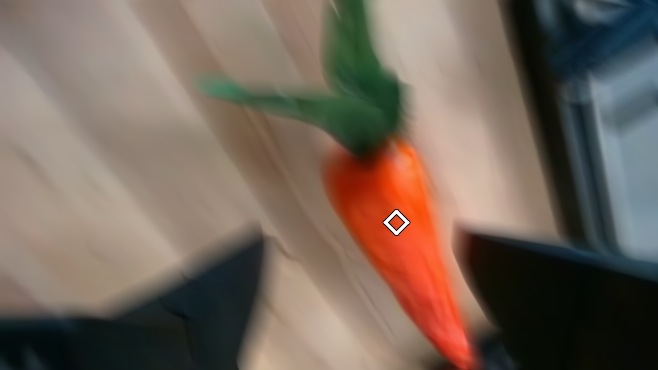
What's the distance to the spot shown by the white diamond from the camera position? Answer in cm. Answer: 13.1 centimetres
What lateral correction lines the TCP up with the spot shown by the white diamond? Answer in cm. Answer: Right 1.3 centimetres
